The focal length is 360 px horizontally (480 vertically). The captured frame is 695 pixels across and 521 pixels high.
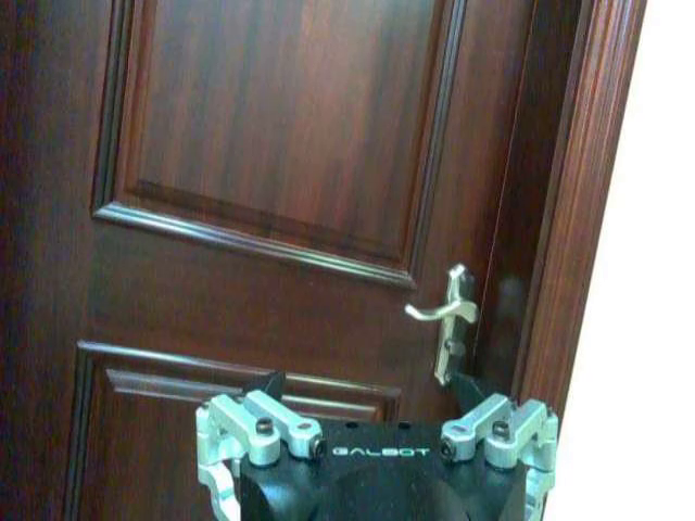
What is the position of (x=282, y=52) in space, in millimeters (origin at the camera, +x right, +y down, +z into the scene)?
(-98, -217, 493)

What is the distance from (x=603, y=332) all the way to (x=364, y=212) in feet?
1.251

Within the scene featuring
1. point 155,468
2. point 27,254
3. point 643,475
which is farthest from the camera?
point 643,475

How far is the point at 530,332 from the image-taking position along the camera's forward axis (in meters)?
0.494

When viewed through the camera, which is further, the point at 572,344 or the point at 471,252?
the point at 471,252

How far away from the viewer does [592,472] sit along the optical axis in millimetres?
555

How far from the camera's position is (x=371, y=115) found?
524 mm

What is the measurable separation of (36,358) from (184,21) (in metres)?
0.384

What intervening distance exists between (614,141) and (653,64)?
0.127 m

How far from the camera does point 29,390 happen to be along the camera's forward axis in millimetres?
469

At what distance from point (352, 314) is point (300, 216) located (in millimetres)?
135

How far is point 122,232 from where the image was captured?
47.1cm

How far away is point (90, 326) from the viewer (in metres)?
0.475

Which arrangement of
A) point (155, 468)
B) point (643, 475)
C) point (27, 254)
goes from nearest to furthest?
1. point (27, 254)
2. point (155, 468)
3. point (643, 475)

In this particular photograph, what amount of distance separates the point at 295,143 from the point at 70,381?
0.388 m

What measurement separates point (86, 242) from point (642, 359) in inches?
31.91

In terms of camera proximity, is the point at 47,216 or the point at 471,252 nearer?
the point at 47,216

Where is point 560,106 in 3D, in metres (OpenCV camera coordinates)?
(0.285, -0.161, 0.494)

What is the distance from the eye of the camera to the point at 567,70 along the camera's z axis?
1.616 ft

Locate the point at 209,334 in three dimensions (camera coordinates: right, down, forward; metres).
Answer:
(-0.205, 0.077, 0.505)

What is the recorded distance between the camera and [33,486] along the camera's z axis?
0.482 metres

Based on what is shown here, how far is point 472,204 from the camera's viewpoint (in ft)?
1.863

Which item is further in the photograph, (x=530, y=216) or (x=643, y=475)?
(x=643, y=475)
